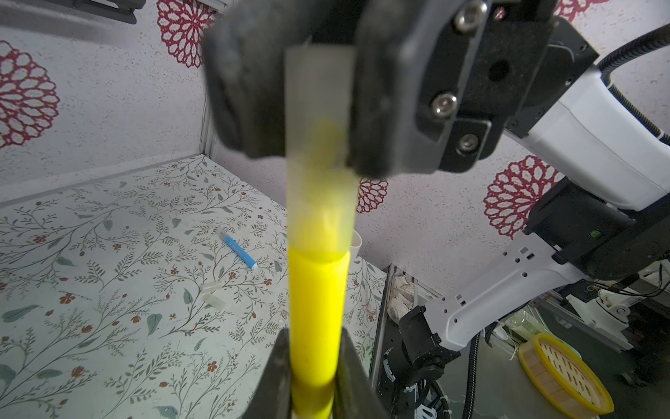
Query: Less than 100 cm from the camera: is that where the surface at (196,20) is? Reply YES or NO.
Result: YES
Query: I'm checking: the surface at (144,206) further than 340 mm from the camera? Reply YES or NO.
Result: YES
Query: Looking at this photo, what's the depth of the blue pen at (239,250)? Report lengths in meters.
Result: 0.525 m
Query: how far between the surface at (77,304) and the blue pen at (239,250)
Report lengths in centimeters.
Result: 25.8 cm
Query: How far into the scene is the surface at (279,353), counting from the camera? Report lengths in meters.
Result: 0.076 m
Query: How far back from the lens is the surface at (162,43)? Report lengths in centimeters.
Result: 56.2 cm
